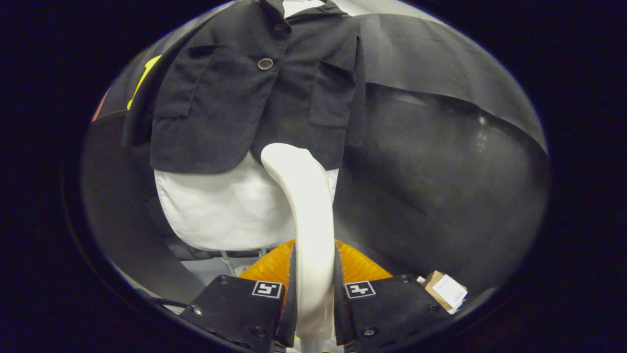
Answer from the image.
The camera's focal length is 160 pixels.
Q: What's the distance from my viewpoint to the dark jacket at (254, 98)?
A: ~0.17m
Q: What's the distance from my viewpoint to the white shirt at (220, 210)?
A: ~0.20m
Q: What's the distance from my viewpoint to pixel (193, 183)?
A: ~0.17m
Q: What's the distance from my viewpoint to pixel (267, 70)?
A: ~0.16m
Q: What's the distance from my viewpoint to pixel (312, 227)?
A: ~0.12m
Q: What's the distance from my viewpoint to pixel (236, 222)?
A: ~0.22m
